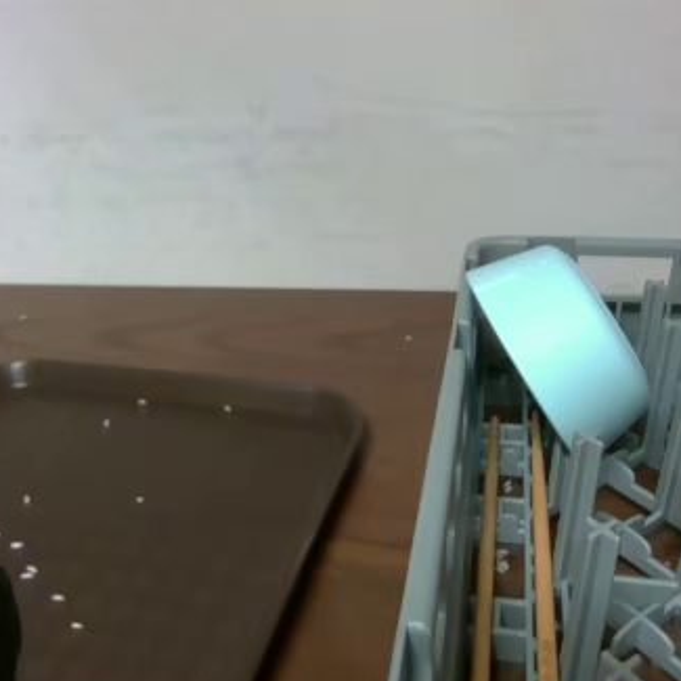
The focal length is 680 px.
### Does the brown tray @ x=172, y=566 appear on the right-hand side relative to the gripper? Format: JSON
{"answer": false}

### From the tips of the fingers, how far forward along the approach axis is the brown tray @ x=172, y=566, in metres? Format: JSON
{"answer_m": 0.193}

